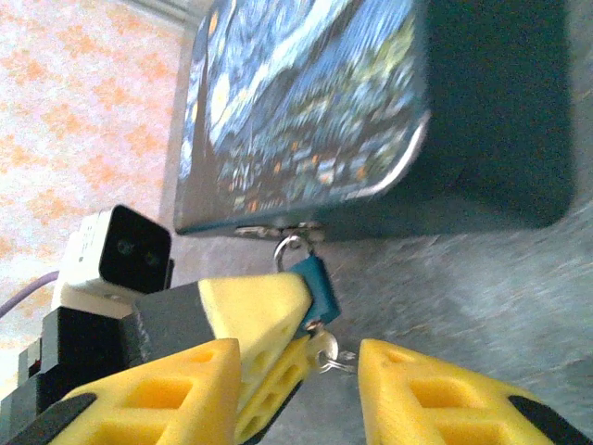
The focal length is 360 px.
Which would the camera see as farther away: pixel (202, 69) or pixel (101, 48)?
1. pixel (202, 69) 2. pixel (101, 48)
2
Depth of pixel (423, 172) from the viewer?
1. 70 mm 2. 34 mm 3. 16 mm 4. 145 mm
1
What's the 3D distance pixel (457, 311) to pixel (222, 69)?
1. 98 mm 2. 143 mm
2
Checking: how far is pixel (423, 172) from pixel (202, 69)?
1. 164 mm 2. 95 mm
1
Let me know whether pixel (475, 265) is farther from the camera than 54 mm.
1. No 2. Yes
2
